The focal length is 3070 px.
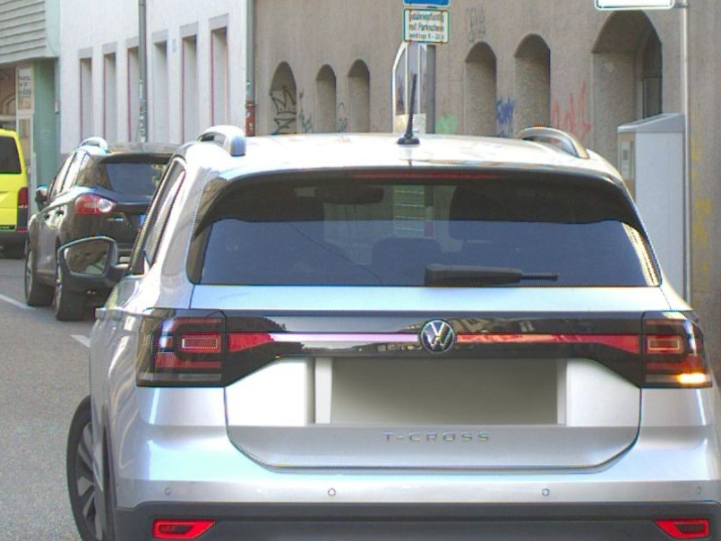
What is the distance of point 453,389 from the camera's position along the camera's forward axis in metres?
8.05

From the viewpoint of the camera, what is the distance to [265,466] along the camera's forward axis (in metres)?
8.00

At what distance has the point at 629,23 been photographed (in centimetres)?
2209

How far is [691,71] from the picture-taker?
20.2 meters

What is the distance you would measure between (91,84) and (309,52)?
55.6 ft

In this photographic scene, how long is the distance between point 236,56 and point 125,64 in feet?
29.0

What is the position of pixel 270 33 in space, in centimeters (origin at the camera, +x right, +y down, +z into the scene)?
(-108, -285, 3706)

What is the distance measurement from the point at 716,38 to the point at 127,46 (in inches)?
1151

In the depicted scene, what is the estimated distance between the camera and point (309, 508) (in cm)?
793

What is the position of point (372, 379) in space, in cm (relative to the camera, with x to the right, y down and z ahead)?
(3, 28, 804)

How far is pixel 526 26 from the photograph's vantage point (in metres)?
25.0

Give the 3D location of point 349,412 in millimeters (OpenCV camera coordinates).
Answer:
(-29, 368, 8012)

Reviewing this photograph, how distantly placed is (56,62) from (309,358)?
4782 cm

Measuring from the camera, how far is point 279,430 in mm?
7999

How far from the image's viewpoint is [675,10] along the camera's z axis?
63.4ft

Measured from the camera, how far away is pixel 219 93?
41.4m

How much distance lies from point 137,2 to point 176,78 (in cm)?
378
